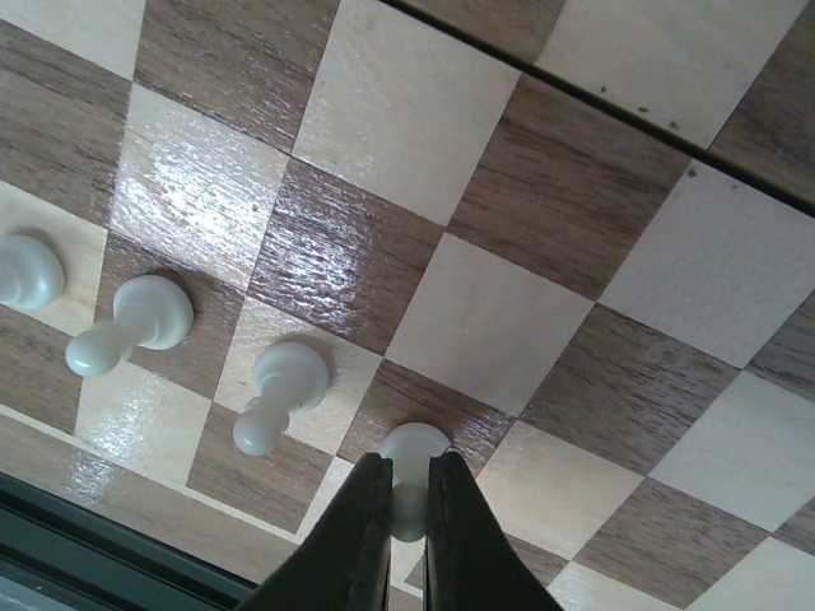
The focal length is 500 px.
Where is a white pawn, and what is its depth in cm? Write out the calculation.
Position in the image: (150, 306)
Edges: (68, 345), (188, 299)
Apparent span = √((188 - 68)² + (345 - 299)²) = 129 px
Actual span ≈ 2.3 cm
Depth = focal length × actual span / apparent span = 500 × 2.3 / 129 = 8.9 cm
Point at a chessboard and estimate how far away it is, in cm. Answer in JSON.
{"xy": [522, 274], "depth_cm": 9.1}
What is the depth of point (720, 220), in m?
0.082
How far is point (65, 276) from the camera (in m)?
0.106
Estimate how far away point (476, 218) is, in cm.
8.8
